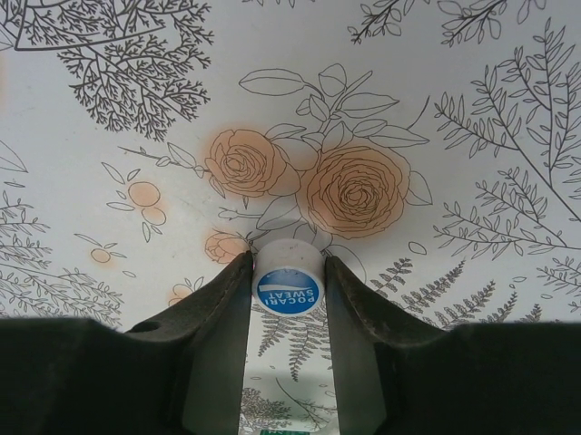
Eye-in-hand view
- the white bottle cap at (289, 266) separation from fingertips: 1.5 cm.
